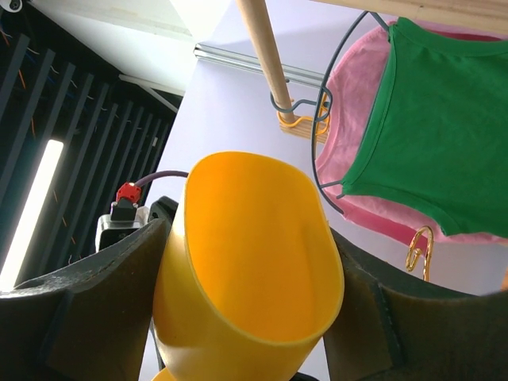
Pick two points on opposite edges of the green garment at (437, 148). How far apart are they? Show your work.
True span ≈ 27.0 cm
Endpoints: (423, 213), (461, 41)
Span in pixels = sqrt((461 - 423)^2 + (213 - 41)^2) = 176 px
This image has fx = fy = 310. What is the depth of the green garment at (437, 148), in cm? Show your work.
Depth = focal length * true span / span in pixels = 310 * 27.0 / 176 = 47.6 cm
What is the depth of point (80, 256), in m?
2.474
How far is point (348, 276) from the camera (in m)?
0.092
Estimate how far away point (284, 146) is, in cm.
88.3
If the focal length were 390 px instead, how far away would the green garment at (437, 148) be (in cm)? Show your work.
Depth = focal length * true span / span in pixels = 390 * 27.0 / 176 = 59.8 cm
